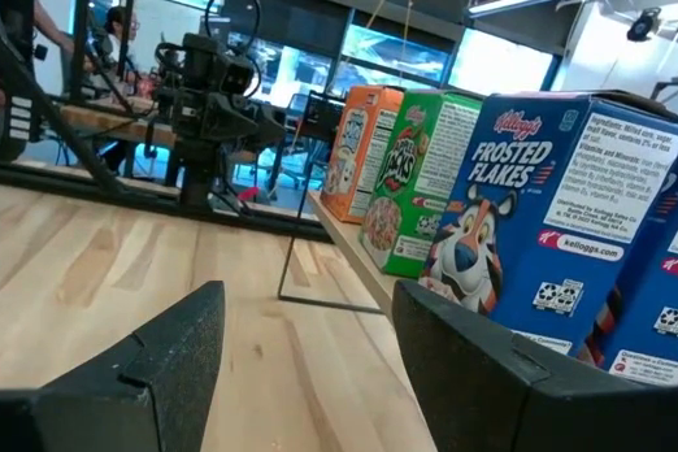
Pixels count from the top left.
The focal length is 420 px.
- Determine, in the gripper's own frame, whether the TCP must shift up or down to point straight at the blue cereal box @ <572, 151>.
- up
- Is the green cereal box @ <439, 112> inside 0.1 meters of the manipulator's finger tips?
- nope
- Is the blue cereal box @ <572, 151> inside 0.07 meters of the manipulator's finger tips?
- nope
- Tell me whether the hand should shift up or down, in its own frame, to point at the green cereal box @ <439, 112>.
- up
